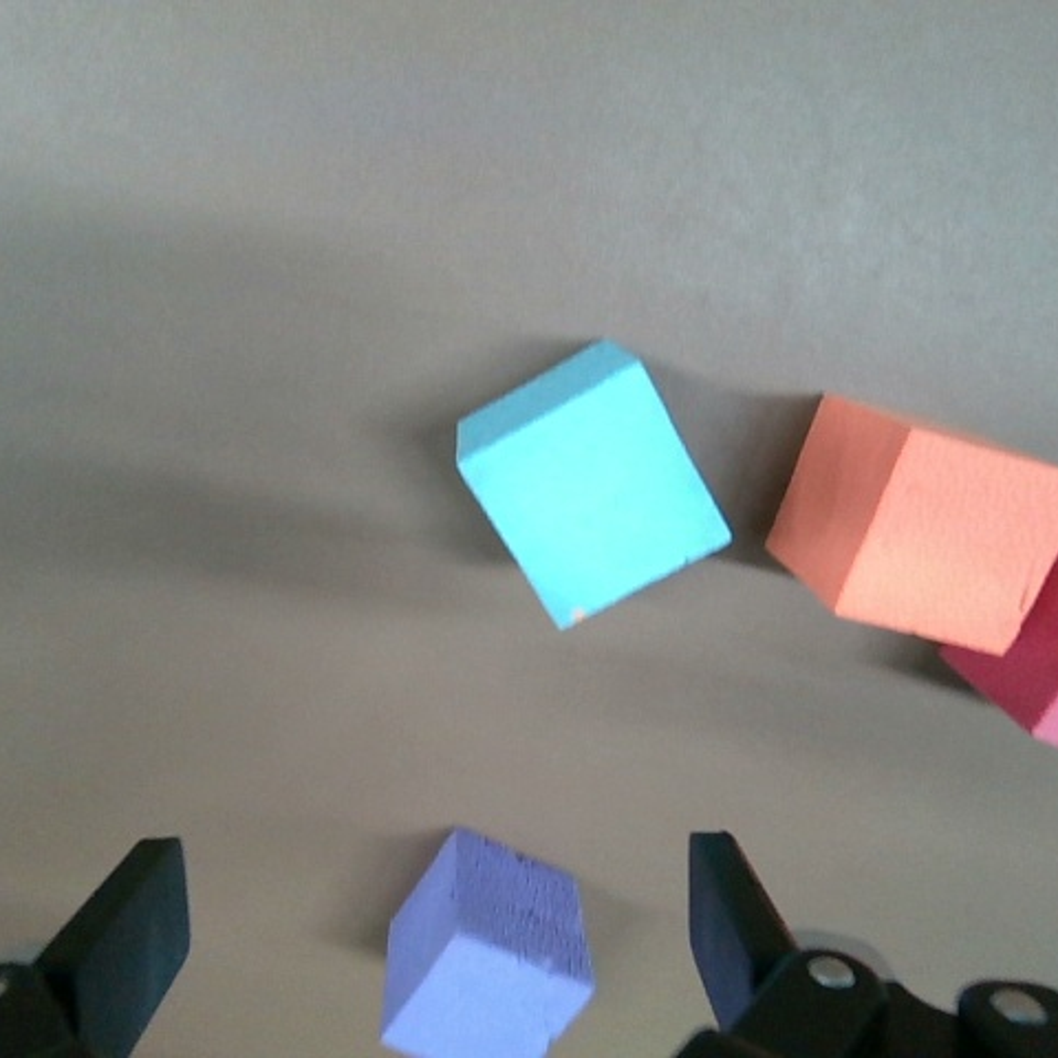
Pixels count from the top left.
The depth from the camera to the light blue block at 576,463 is 10 inches.
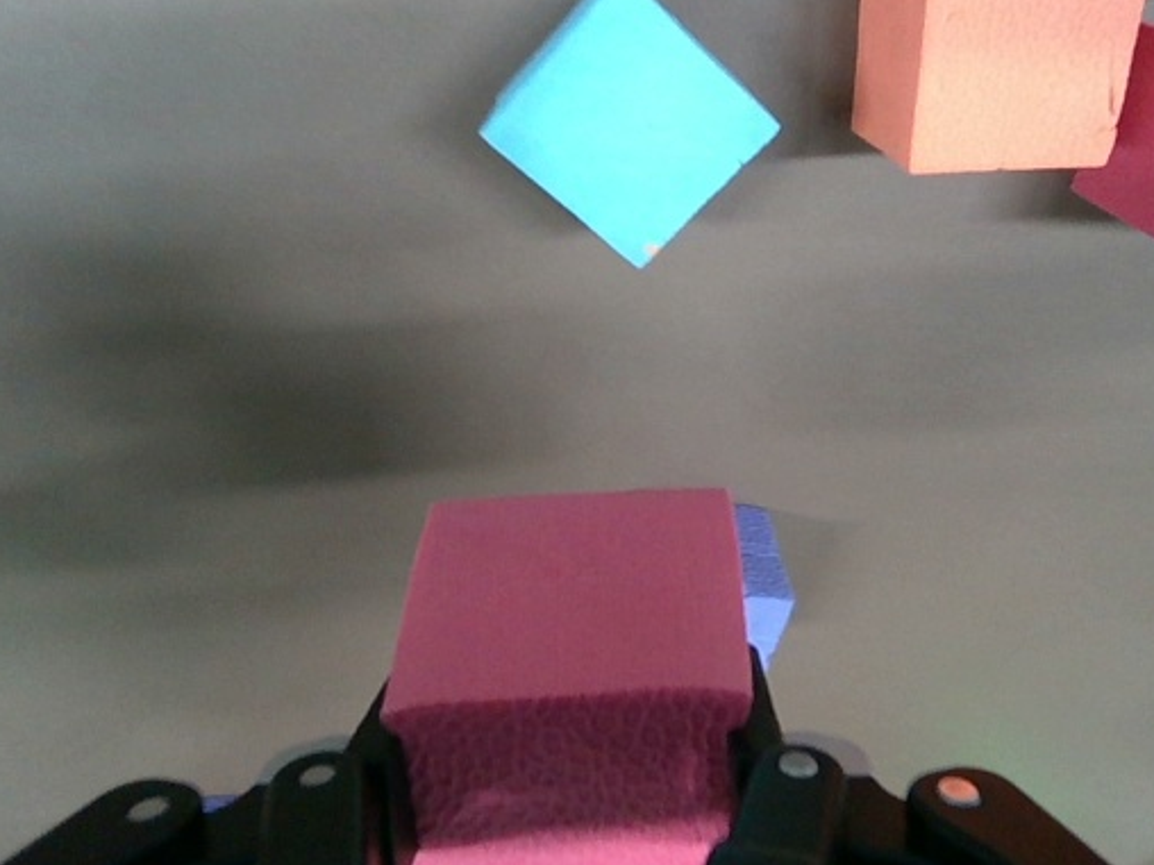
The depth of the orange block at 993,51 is 9 inches.
